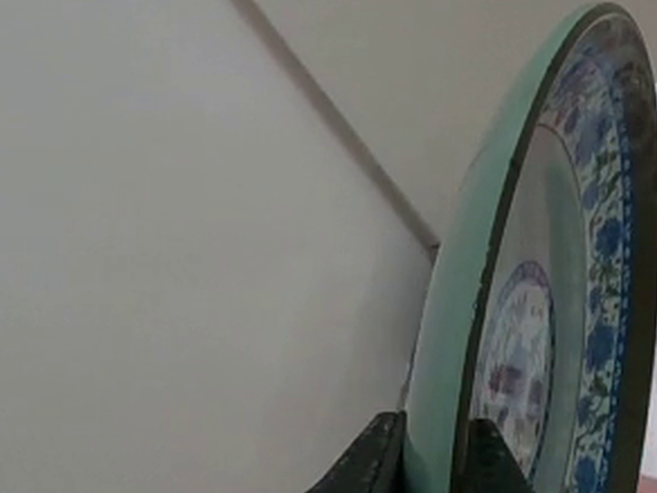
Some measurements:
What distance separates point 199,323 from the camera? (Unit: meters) about 0.404 m
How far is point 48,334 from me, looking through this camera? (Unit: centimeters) about 34.5 cm
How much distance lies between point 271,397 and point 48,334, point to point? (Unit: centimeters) about 12.4 cm
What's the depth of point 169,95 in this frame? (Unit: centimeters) about 40.2 cm
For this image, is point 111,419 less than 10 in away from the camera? no
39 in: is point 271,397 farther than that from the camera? no
